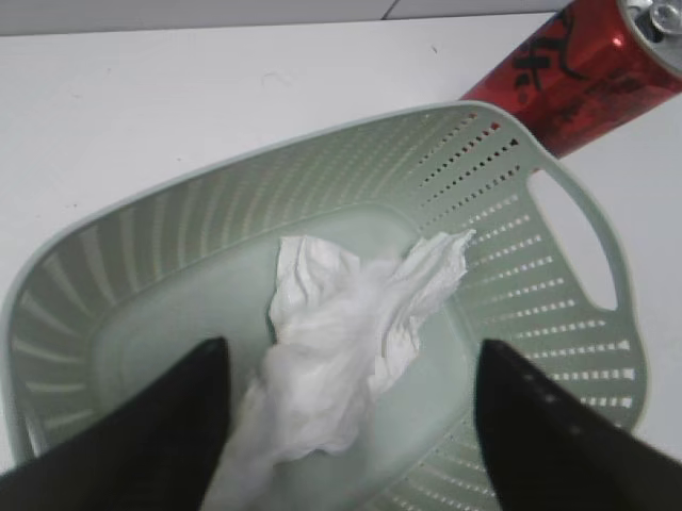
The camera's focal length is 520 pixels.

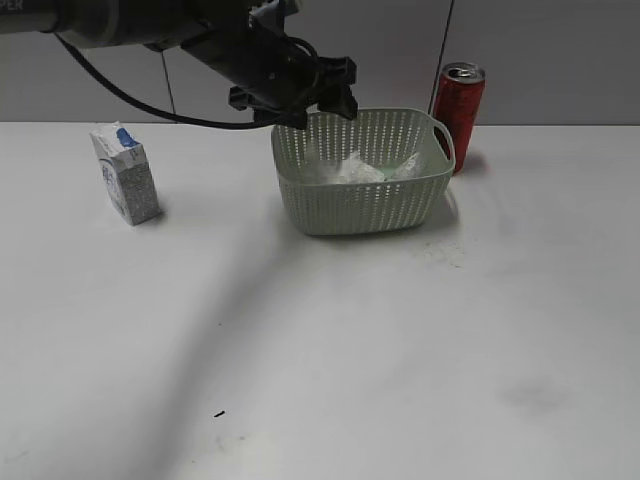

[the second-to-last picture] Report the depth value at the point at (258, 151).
17.1cm

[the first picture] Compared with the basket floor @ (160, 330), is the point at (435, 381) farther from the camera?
yep

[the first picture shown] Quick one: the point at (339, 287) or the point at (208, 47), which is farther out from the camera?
the point at (208, 47)

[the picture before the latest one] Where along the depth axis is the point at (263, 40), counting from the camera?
30.9cm

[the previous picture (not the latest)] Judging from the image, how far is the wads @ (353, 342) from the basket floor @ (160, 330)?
8.5cm

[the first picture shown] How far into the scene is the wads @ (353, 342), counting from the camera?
24.3cm

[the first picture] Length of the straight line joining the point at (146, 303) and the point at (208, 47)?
15.2cm

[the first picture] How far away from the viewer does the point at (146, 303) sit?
22.5cm

